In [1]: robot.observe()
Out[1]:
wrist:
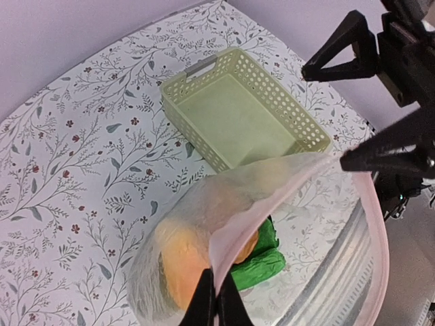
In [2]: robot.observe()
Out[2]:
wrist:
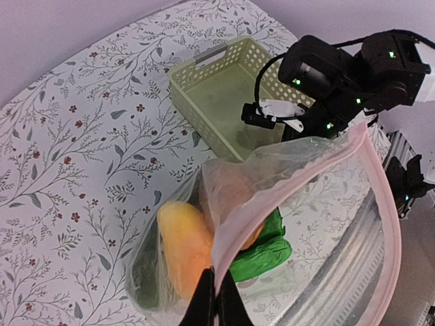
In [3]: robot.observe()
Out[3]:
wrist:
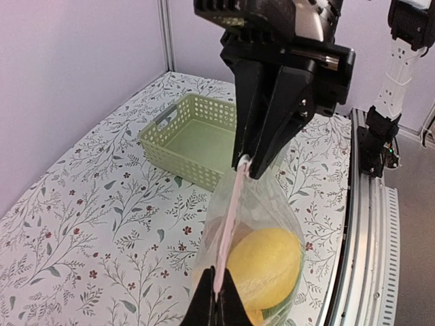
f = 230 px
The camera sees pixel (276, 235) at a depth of 195 millimeters.
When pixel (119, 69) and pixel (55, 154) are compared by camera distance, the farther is pixel (119, 69).
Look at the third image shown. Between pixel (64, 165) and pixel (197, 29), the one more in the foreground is pixel (64, 165).
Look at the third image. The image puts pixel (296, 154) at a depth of 546 millimeters.
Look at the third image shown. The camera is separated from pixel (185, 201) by 457 millimeters.
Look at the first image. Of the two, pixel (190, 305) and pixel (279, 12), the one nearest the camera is pixel (190, 305).
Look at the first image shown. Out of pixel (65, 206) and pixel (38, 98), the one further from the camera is pixel (38, 98).
